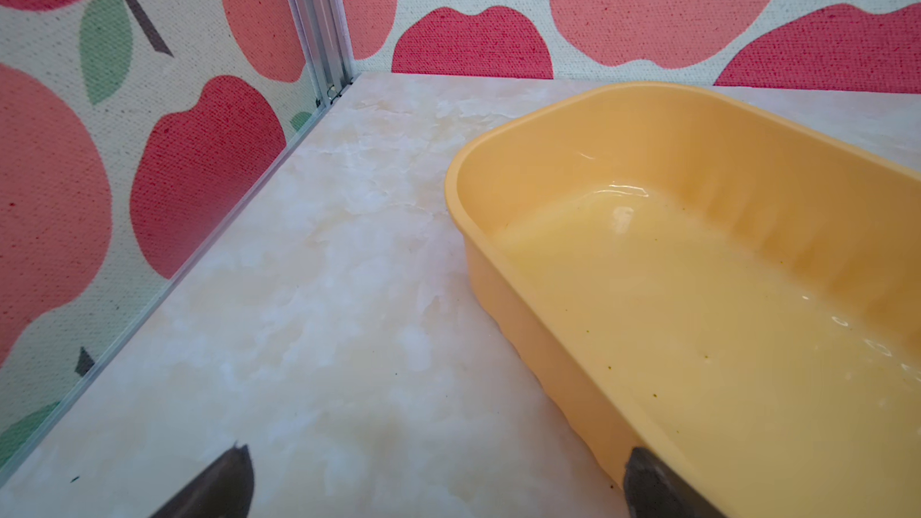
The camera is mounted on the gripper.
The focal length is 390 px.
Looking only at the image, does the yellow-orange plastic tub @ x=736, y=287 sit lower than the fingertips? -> no
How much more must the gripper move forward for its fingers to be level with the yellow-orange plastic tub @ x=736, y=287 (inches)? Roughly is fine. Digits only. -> 4
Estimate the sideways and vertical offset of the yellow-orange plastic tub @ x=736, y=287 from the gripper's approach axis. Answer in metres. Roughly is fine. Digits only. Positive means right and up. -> (0.16, -0.02)
